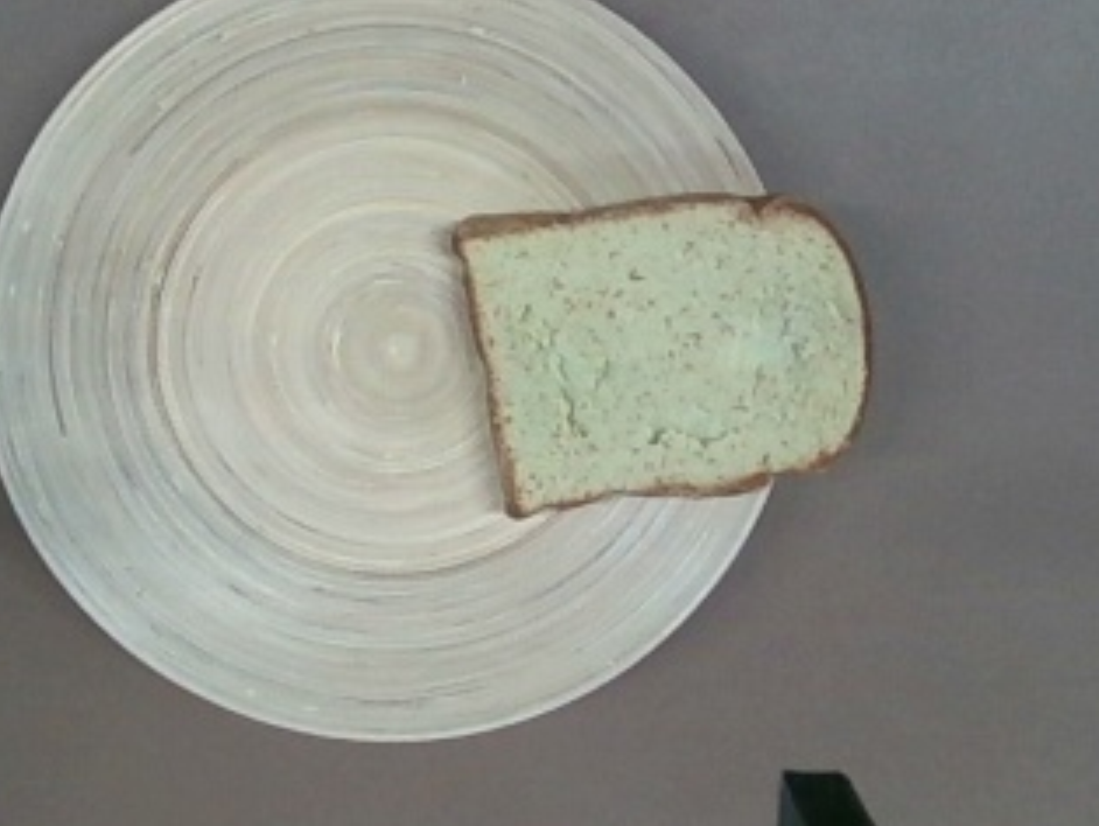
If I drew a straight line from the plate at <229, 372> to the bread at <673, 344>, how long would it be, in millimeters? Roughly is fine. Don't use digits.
One hundred seventy-two millimetres.

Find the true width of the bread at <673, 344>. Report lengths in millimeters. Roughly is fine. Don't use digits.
One hundred forty millimetres.

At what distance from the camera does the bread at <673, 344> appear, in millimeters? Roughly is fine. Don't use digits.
Four hundred ninety-four millimetres.

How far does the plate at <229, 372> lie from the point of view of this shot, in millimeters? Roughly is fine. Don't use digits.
Five hundred thirty-one millimetres.

